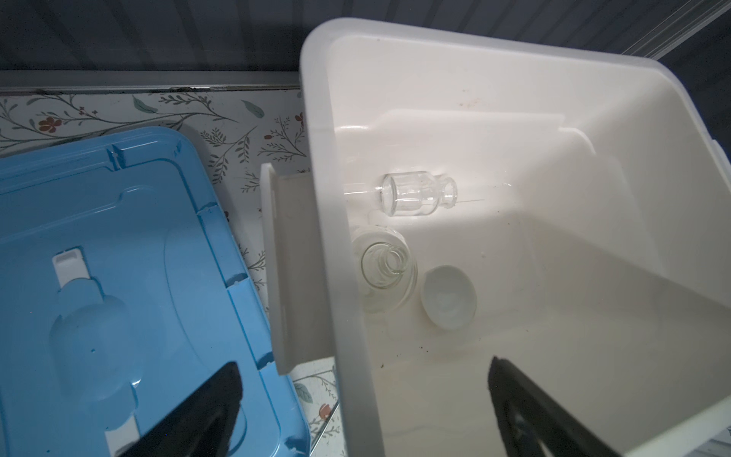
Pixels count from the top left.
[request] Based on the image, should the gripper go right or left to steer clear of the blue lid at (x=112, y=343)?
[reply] Right
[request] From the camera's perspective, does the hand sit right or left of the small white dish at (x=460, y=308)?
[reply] Left
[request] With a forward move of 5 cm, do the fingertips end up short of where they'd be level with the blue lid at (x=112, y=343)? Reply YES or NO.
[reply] YES
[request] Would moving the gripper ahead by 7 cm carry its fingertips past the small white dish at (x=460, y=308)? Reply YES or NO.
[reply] NO
